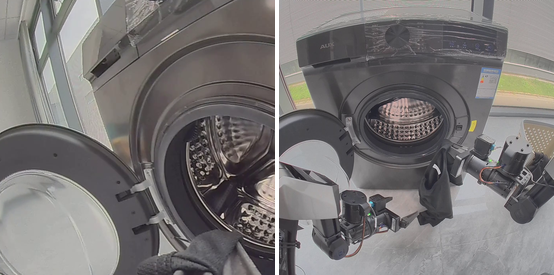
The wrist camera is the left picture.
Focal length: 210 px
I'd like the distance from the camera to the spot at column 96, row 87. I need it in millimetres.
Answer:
approximately 461 millimetres
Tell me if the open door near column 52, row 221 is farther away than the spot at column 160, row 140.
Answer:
yep
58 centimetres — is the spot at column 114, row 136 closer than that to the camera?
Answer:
yep
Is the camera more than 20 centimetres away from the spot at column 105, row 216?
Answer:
yep
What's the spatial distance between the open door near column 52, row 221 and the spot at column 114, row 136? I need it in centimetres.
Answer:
approximately 21.8 centimetres
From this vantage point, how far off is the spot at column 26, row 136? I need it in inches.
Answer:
approximately 15.8 inches
